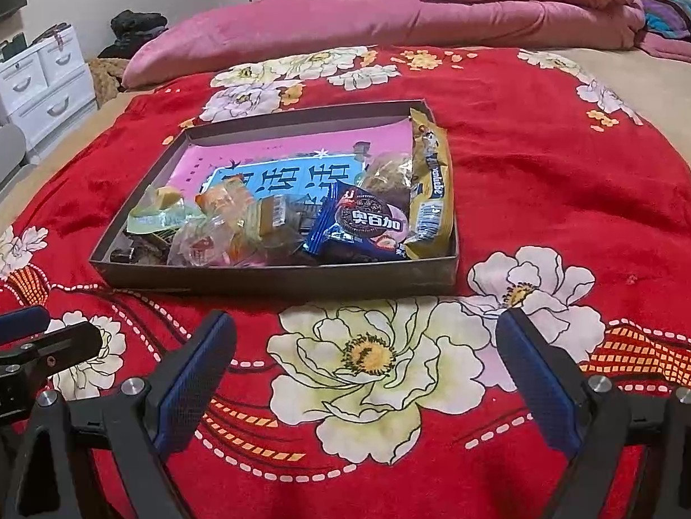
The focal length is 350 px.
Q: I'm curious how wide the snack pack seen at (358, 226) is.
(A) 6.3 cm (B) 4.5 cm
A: (A)
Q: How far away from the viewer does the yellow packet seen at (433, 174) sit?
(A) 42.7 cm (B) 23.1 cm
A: (B)
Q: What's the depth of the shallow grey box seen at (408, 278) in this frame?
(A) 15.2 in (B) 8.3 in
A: (B)
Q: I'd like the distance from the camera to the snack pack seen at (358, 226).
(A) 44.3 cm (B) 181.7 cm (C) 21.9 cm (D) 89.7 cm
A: (C)
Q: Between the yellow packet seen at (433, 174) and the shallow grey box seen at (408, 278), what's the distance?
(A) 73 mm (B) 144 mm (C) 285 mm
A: (A)
